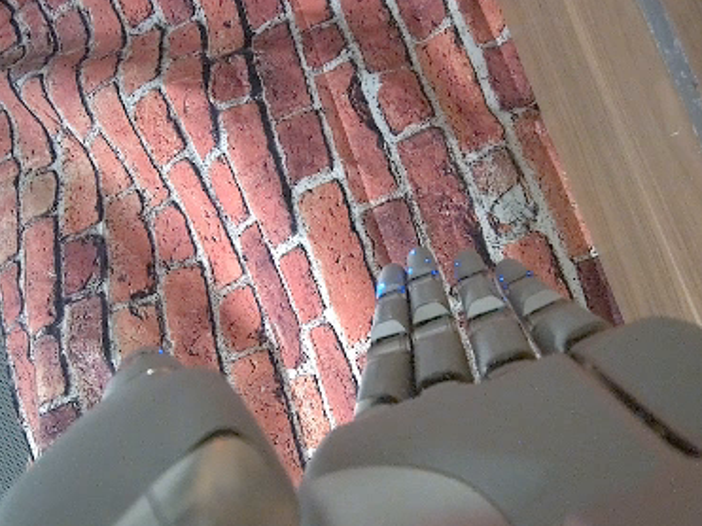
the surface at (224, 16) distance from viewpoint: 71.3 cm.
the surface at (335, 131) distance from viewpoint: 54.8 cm.
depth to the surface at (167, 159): 64.5 cm.
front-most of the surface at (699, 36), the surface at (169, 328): The surface at (699, 36).
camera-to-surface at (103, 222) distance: 68.9 cm.
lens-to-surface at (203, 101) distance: 60.6 cm.
